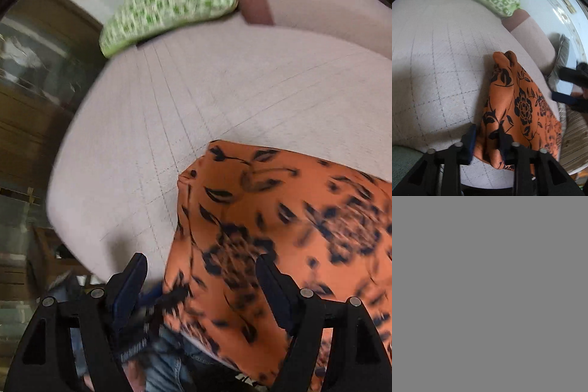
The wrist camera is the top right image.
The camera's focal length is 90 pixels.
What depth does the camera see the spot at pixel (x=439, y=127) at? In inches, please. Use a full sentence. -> The range from the camera to the spot at pixel (x=439, y=127) is 3.6 inches.
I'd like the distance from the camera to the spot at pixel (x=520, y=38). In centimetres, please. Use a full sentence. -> The spot at pixel (x=520, y=38) has a depth from the camera of 45.2 centimetres.
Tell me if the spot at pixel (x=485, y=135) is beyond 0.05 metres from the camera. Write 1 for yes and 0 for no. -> 1
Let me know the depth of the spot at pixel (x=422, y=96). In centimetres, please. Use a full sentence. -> In this image, the depth of the spot at pixel (x=422, y=96) is roughly 8.8 centimetres.
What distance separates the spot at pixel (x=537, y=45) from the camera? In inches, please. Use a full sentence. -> The camera sees the spot at pixel (x=537, y=45) at a depth of 17.9 inches.
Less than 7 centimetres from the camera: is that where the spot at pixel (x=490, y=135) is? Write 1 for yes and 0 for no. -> 0
